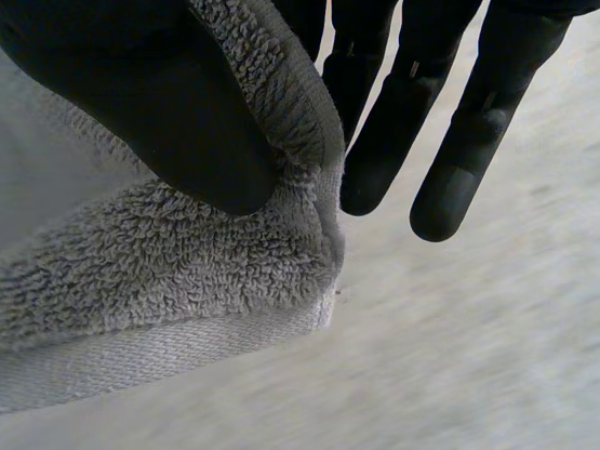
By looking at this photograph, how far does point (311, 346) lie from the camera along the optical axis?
549 millimetres

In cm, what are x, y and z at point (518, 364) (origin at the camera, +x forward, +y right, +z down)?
(60.4, 31.4, 20.0)

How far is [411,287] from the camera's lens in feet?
1.909

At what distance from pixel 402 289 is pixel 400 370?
10.9 cm

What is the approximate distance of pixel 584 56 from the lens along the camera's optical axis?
0.669 meters

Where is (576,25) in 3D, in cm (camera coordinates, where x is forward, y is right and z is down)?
(67.4, 44.4, -32.0)

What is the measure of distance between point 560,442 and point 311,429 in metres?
0.374

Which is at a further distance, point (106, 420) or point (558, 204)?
point (558, 204)

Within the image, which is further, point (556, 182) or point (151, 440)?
point (556, 182)

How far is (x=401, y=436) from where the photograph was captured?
22.15 inches

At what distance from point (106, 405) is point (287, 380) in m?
0.215

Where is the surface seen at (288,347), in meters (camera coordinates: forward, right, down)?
(0.543, -0.015, 0.157)

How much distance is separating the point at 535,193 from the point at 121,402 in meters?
0.634

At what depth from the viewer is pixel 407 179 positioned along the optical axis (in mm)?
593

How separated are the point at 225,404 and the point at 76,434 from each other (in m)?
0.172

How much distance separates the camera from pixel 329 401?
0.548 m

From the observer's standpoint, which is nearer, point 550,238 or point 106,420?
point 106,420

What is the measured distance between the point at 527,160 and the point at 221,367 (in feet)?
1.730

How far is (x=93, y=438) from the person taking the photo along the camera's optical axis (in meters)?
0.492

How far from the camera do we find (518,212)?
623 millimetres

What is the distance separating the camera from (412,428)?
56.6 centimetres
